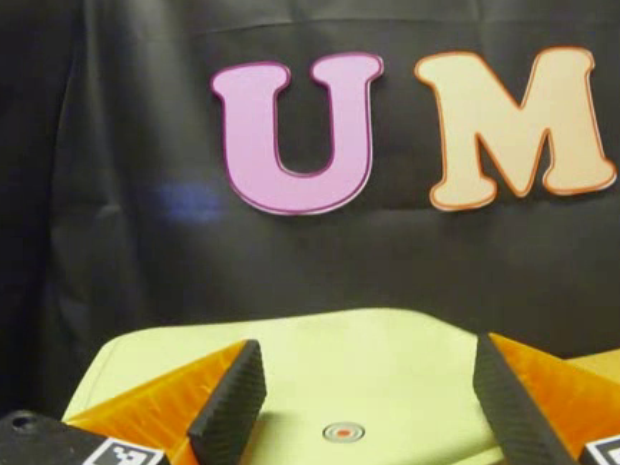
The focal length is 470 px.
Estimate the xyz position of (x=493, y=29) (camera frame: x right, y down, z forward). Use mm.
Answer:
(315, -389, 657)

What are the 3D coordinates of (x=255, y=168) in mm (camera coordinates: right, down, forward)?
(-94, -123, 765)

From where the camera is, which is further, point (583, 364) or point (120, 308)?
point (120, 308)

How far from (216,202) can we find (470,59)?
51.9cm

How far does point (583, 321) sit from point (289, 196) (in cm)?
57.0

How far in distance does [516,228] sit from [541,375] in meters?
0.628

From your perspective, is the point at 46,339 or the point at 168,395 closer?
the point at 168,395

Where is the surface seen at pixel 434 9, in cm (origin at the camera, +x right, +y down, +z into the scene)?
(21.3, -43.5, 67.2)

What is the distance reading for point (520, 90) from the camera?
655mm

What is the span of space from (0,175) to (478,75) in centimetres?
84.2

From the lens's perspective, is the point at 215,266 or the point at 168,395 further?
the point at 215,266

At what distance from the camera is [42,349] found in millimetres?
754

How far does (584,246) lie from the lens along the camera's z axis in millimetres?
663

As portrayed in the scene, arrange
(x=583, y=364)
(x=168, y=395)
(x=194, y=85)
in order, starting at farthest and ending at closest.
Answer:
(x=194, y=85)
(x=583, y=364)
(x=168, y=395)

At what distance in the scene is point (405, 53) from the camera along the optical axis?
2.251 feet

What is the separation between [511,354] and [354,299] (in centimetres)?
62.3

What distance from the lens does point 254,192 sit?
0.772 metres

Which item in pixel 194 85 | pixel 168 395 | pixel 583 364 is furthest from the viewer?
pixel 194 85

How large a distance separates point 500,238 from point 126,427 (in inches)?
27.17

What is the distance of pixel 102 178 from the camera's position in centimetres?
81.1

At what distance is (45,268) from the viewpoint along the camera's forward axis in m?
0.778

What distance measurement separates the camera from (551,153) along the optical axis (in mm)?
655

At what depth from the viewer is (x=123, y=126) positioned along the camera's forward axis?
807 mm
